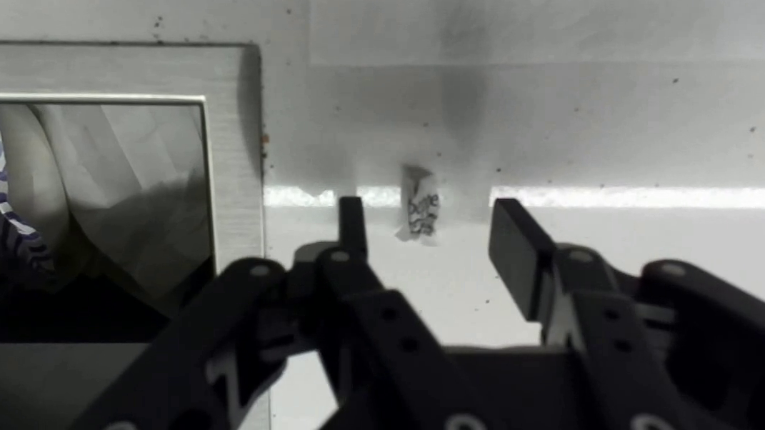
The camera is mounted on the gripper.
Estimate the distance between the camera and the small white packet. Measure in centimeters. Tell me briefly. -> Maybe 18.1 centimeters.
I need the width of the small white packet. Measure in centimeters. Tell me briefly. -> It's about 1.4 centimeters across.
